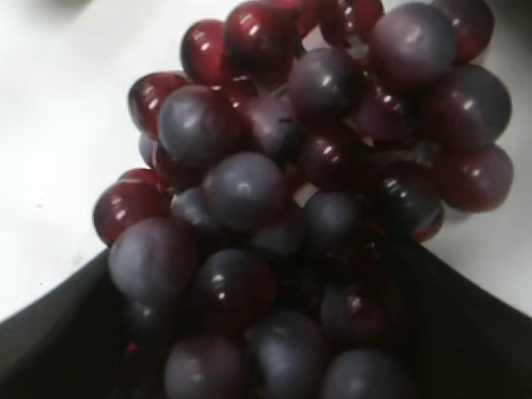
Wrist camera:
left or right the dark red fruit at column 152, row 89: left
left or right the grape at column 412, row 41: right
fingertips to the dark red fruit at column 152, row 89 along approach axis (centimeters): 0.8
